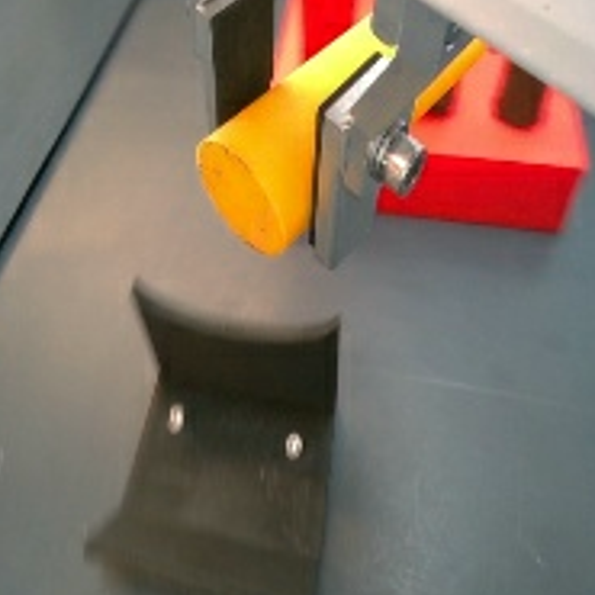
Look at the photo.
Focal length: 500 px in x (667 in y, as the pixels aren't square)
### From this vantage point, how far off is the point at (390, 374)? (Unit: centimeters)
34

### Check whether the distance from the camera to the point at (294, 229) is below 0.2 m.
Yes

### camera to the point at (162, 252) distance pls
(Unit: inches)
15

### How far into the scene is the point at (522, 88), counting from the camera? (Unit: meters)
0.35

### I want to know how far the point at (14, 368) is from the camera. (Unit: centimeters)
35

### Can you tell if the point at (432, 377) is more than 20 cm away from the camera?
Yes

